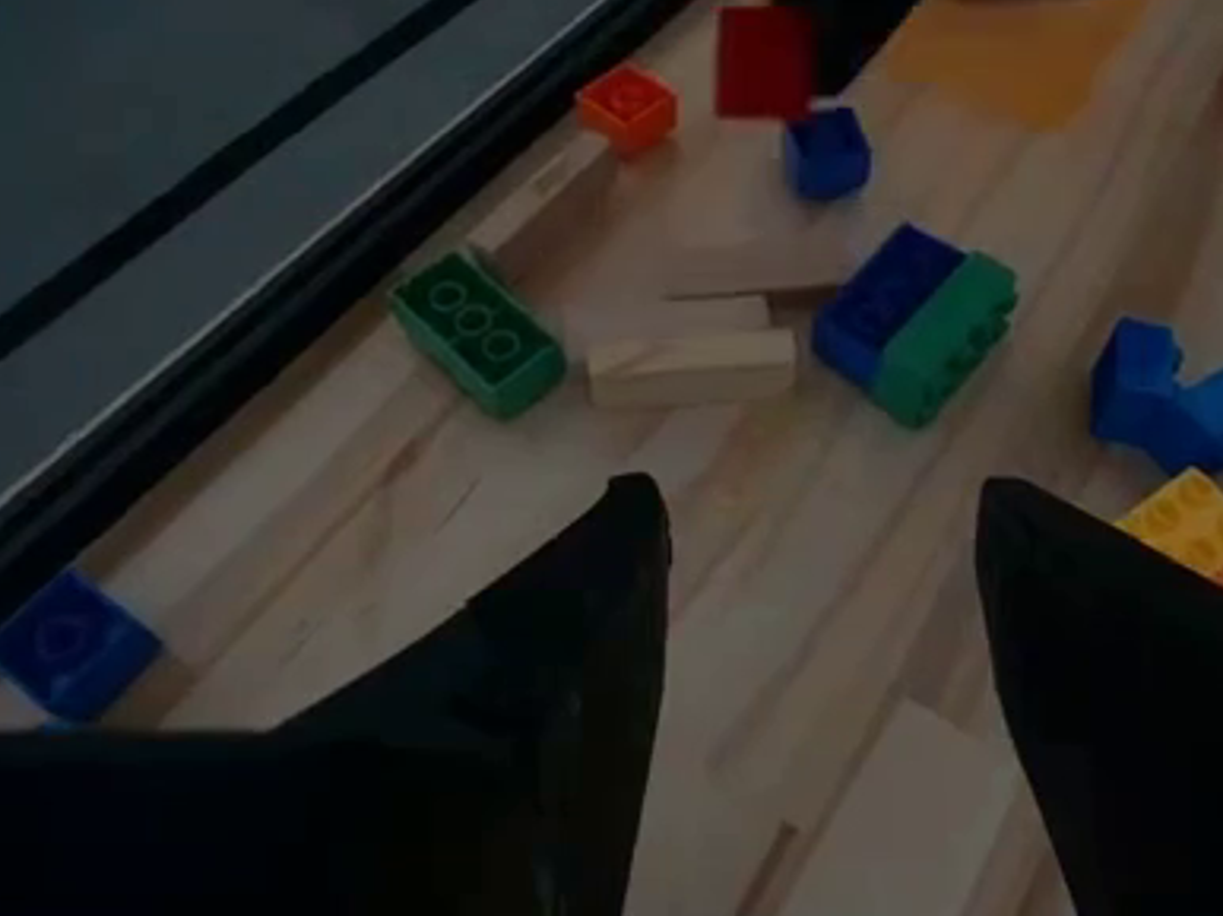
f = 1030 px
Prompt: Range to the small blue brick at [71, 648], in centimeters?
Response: 29.9 cm

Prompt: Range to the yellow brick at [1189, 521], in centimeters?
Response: 33.2 cm

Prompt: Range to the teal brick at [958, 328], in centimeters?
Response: 36.2 cm

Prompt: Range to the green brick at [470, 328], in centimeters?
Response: 38.1 cm

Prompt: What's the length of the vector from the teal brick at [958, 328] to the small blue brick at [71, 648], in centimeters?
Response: 29.7 cm

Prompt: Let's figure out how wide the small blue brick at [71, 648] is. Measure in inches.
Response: 1.6 in

